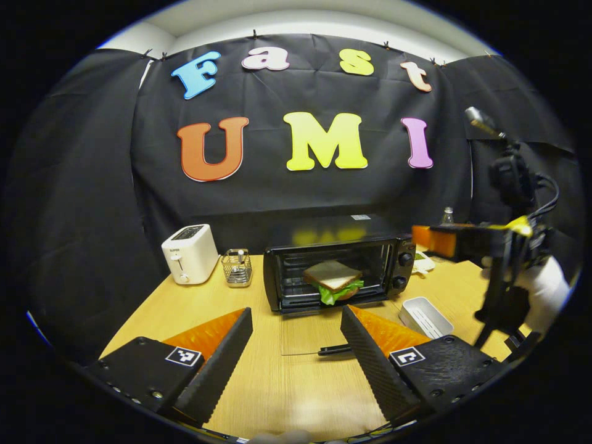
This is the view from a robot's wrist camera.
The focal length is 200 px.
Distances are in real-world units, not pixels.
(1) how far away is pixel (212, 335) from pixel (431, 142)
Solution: 104 cm
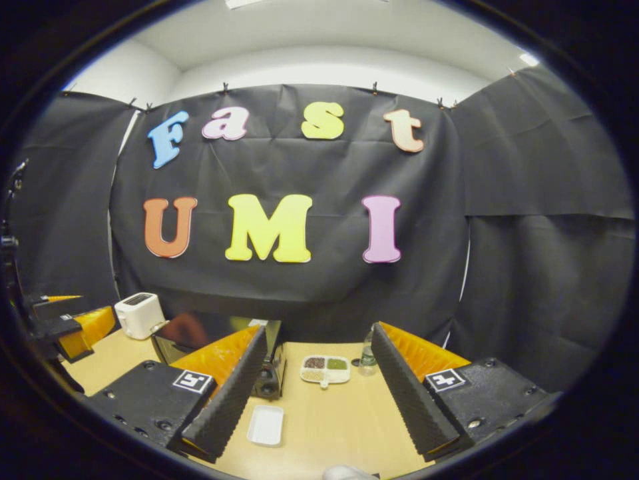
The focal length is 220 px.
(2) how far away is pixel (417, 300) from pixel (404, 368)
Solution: 90 cm
